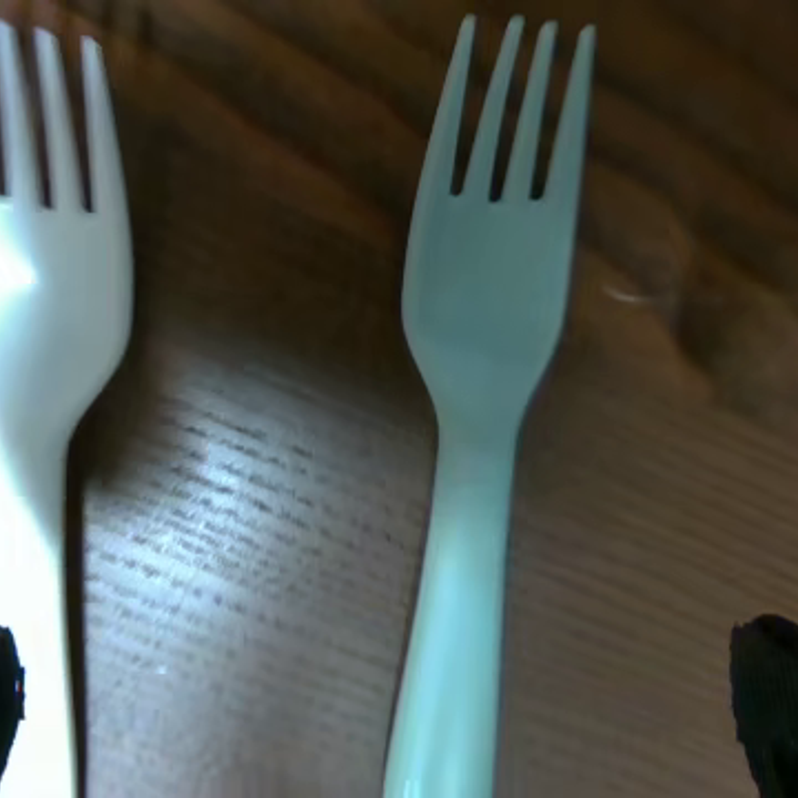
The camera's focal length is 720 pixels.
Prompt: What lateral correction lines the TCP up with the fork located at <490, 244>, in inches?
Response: 0.7 inches to the right, approximately.

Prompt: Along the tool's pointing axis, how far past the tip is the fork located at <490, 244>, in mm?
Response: Close to 42 millimetres.

